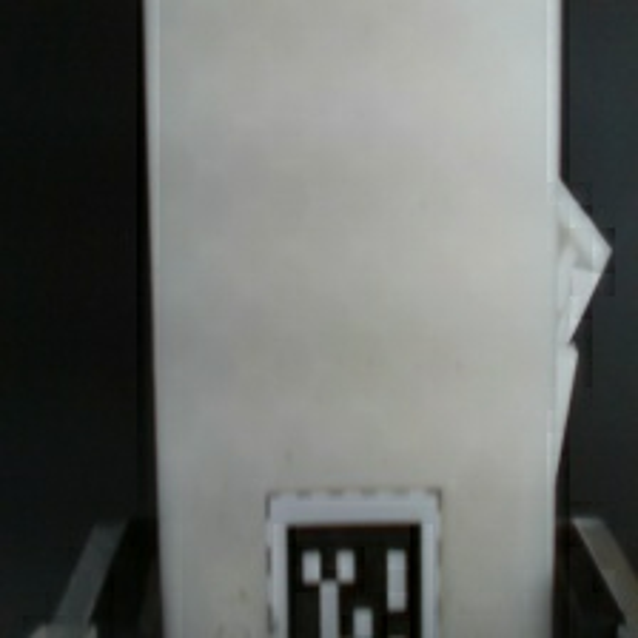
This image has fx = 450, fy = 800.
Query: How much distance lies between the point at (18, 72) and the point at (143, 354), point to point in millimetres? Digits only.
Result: 106
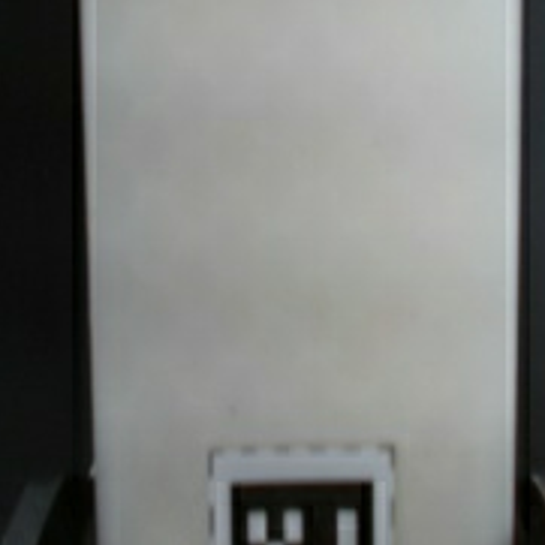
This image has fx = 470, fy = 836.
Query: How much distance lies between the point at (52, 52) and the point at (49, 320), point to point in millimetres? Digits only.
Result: 80
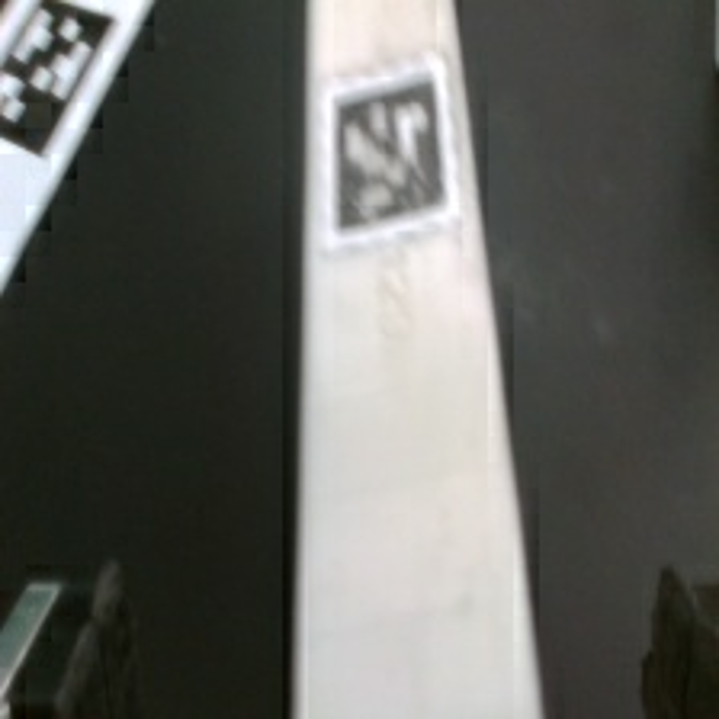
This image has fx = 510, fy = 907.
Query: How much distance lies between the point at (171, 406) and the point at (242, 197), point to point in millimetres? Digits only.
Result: 49
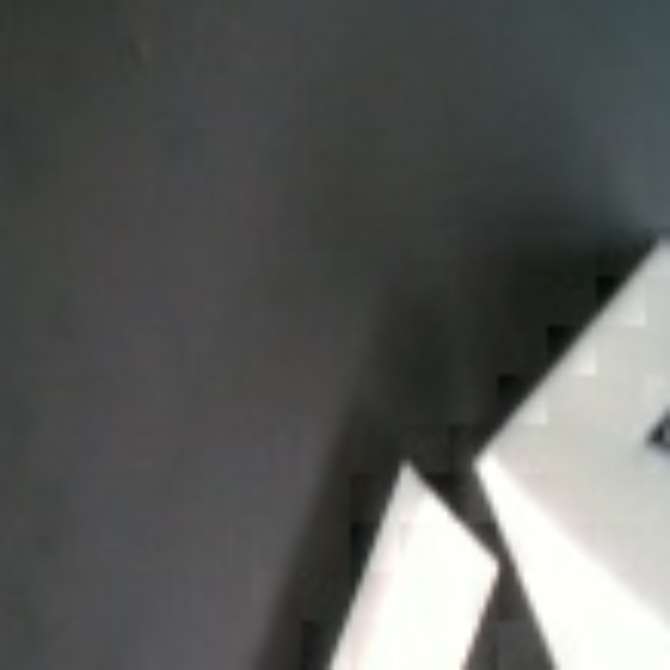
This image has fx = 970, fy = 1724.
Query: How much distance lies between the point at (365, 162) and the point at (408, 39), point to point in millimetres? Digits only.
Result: 22
